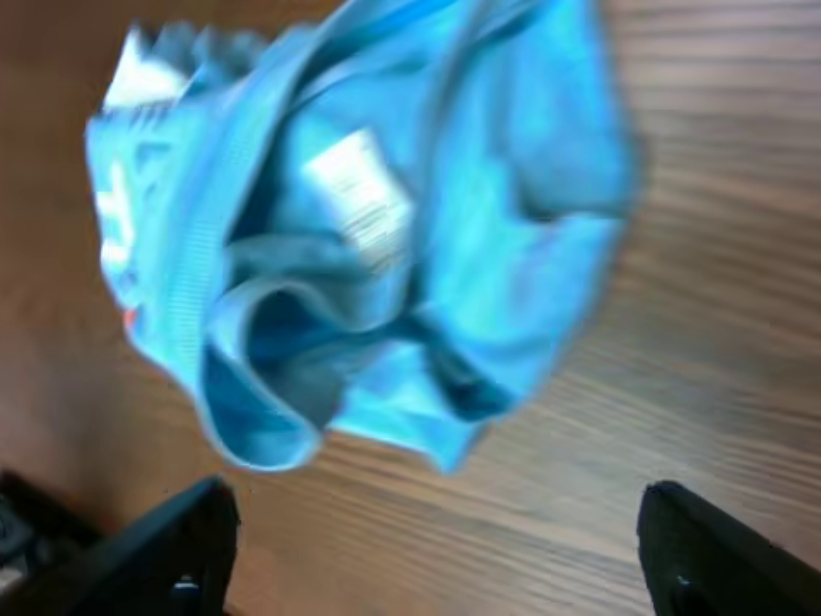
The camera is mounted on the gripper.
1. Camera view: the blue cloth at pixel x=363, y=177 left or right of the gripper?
left
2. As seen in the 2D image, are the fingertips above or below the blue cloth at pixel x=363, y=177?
below
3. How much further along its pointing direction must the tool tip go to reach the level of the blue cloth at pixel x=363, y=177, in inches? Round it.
4 inches
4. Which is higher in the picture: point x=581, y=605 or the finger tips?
the finger tips
